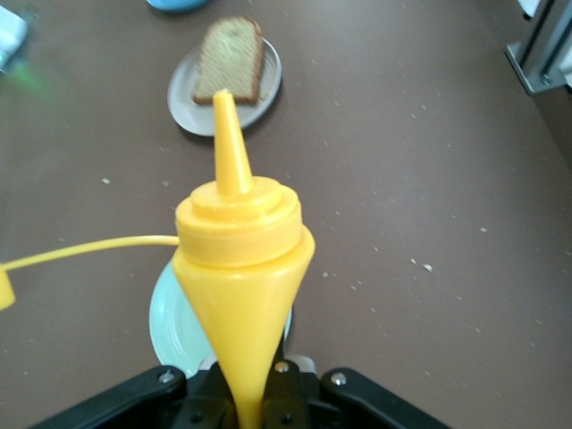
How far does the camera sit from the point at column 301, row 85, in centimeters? 54.6cm
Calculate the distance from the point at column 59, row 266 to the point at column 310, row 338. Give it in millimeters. 439mm
